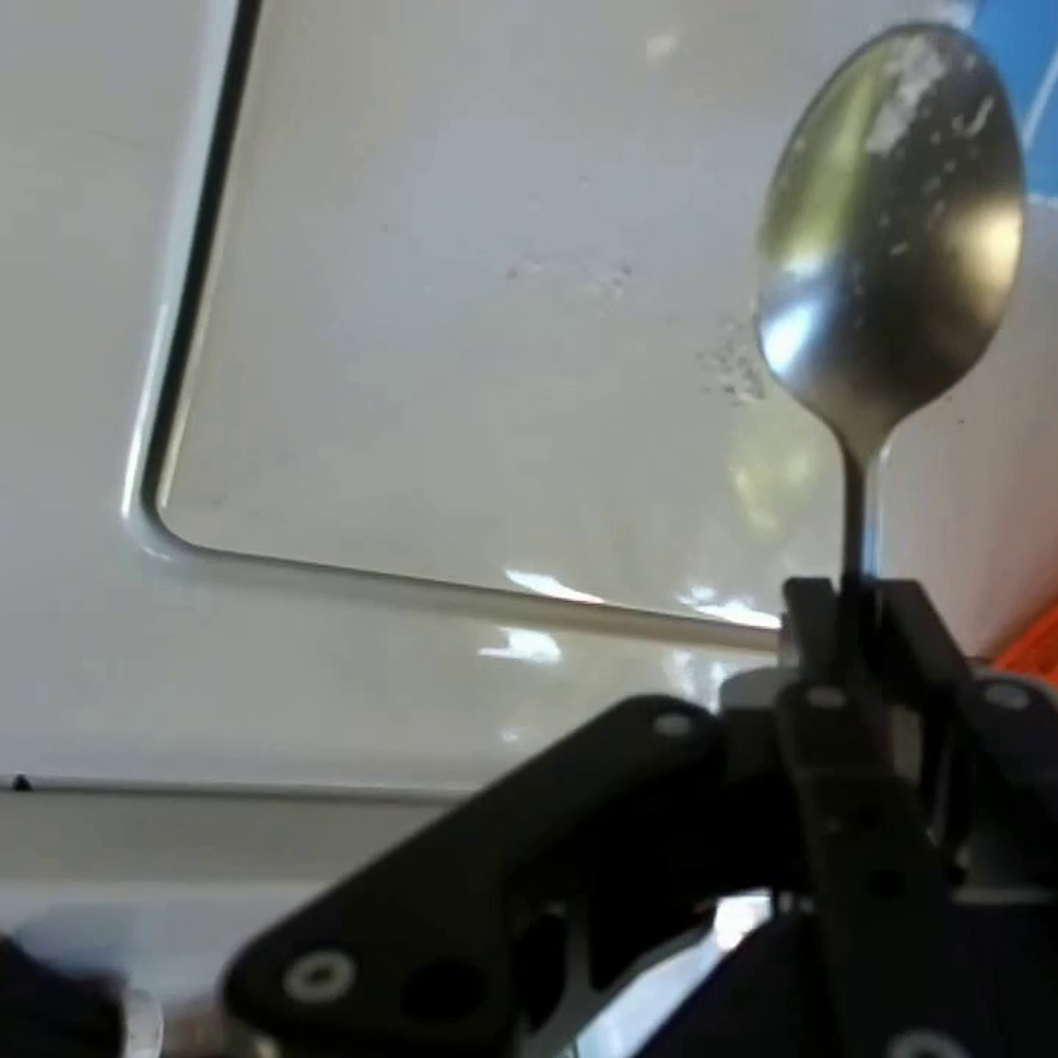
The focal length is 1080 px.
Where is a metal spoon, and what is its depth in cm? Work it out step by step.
Location: (891, 232)
Edge pixels: (760, 257), (990, 338)
Size in pixels = sqrt((990 - 760)^2 + (338 - 257)^2) = 244 px
True size: about 3.4 cm
Depth = focal length * true size / size in pixels = 1080 * 3.4 / 244 = 15.0 cm
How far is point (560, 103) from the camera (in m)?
0.194
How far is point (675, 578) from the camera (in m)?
0.302
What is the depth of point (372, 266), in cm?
21.0
